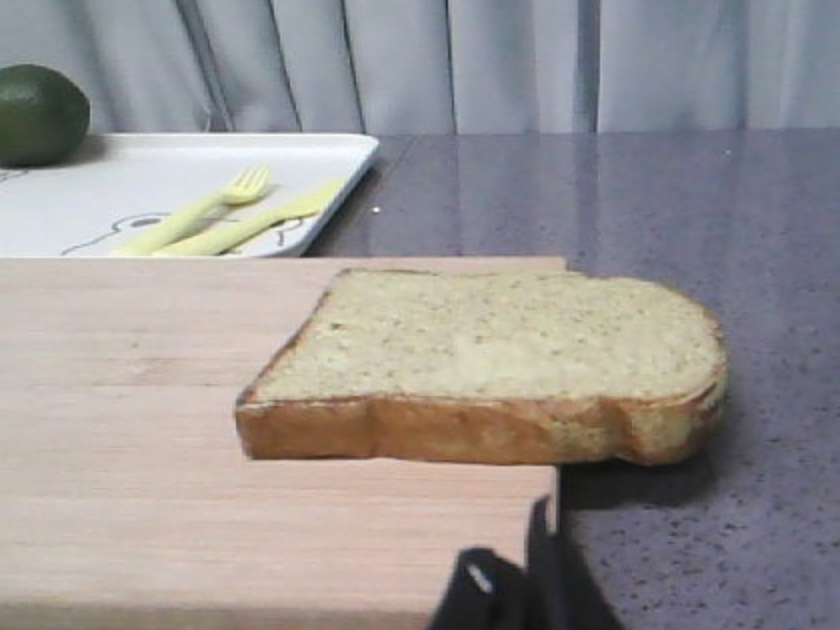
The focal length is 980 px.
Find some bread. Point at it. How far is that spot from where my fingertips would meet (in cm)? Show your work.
Where the fingertips would meet: at (526, 619), depth ≈ 11.7 cm
Bread: at (495, 367), depth ≈ 29.7 cm
Ahead = object depth − fingertip depth = 29.7 − 11.7 = 18.0 cm
Right of the fingertips ≈ -0.5 cm
Down from the fingertips ≈ -2.7 cm
Distance = √(ahead² + right² + down²) = √(18.0² + (-0.5)² + (-2.7)²) = 18.2 cm
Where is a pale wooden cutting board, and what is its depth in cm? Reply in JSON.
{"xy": [109, 453], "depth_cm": 29.3}
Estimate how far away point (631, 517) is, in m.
0.283
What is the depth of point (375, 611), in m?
0.227
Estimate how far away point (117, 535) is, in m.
0.255
